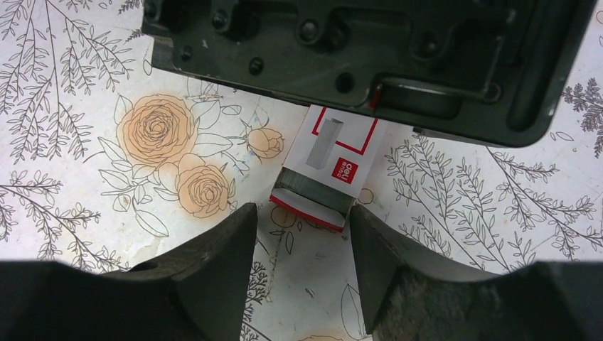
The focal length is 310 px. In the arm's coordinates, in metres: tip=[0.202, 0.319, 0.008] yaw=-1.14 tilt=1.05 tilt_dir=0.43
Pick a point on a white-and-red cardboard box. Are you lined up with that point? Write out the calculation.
White-and-red cardboard box: pixel (331, 155)
Spot straight below the gripper: (302, 211)
Offset right in the picture ≈ 0.013 m
Offset up in the picture ≈ 0.026 m
Picture right, in the arm's axes = (cos(yaw), sin(yaw)) = (cos(-1.14), sin(-1.14)) = (0.418, -0.909)
Picture up, in the arm's axes = (-sin(yaw), cos(yaw)) = (0.909, 0.418)
Move = offset right · picture right + offset up · picture up = 0.013 · (0.418, -0.909) + 0.026 · (0.909, 0.418) = (0.029, -0.001) m
Goal = tip + move = (0.202, 0.319) + (0.029, -0.001) = (0.231, 0.318) m
Distance to move = √(0.029² + (-0.001)²) = 0.029 m
Lined up (within 0.02 m)? 0.029 ≥ 0.02, so no
